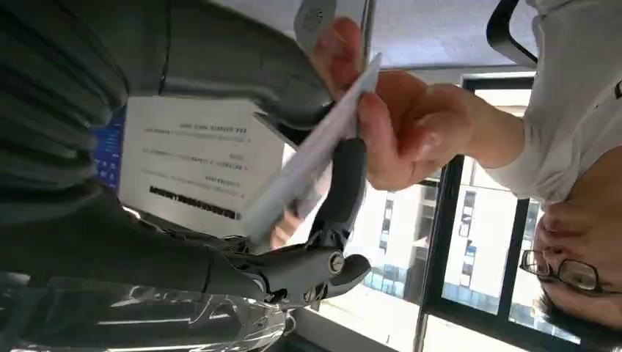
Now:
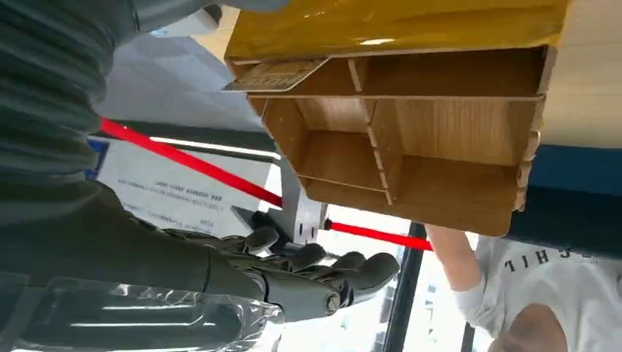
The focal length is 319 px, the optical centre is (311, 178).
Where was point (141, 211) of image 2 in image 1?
[170, 156]
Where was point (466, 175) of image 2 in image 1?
out of view
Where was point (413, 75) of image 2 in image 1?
out of view
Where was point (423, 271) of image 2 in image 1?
[465, 180]
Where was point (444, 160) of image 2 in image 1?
out of view
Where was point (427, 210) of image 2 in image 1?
out of view
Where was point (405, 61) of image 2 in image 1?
out of view
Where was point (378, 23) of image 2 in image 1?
out of view
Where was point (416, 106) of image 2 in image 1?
out of view
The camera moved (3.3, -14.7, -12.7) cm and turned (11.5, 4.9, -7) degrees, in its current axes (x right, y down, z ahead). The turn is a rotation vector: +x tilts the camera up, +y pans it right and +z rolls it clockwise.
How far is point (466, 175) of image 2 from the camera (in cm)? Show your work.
In image 1: out of view, so can't triangulate
Depth by eye: about 27.0 cm
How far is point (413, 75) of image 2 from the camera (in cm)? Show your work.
In image 1: out of view, so can't triangulate
Depth by eye: about 19.1 cm
